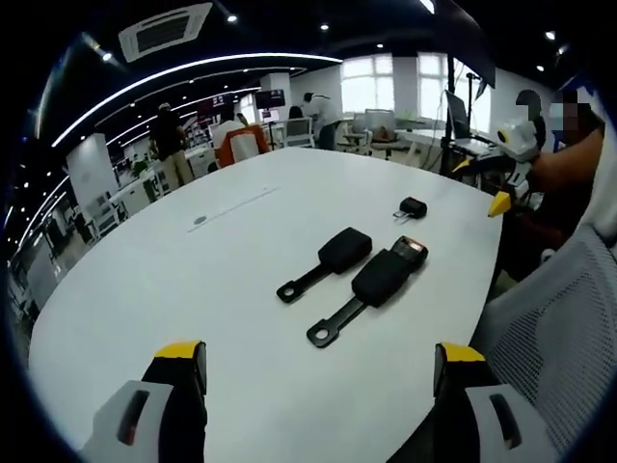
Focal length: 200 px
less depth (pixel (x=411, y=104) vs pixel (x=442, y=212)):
pixel (x=442, y=212)
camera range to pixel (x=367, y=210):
41.1 cm
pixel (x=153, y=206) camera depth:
67.4 cm
